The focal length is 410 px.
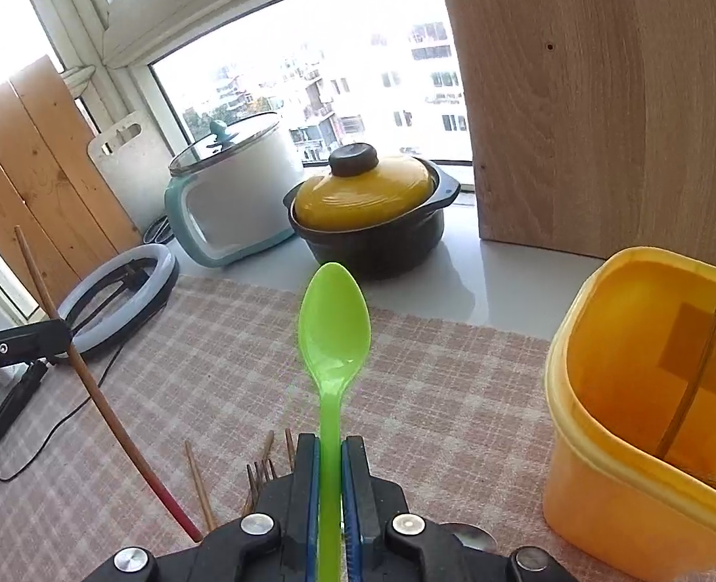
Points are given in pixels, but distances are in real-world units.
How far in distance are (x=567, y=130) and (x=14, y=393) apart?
762mm

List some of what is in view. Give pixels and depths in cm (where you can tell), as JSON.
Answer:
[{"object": "bright green plastic spoon", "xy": [333, 335], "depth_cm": 13.6}, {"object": "checked cloth", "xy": [450, 381], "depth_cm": 30.2}, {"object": "yellow tub", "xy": [648, 513], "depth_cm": 10.4}, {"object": "red-tipped wooden chopstick", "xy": [106, 409]}]

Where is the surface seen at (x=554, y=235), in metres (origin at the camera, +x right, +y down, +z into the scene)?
(0.201, -0.061, 0.379)

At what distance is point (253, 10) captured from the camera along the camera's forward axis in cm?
46.6

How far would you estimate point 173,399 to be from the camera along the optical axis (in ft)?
1.20

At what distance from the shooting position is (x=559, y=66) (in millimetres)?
280

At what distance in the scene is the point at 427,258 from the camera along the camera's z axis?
42.8cm

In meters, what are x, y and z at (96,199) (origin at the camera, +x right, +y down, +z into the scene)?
(-0.470, -0.183, 0.615)

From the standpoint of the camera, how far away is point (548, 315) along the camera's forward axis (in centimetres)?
32.7

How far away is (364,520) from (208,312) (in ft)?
1.40

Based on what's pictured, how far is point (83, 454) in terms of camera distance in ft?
1.10

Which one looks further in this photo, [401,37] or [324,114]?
[324,114]

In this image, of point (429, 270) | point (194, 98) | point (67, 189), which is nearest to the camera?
point (429, 270)

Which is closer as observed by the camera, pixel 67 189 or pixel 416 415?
pixel 416 415

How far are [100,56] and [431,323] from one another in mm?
765

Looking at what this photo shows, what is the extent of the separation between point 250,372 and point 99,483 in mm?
196

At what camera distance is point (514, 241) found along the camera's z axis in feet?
1.34

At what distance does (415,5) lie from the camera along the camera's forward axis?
0.40 metres
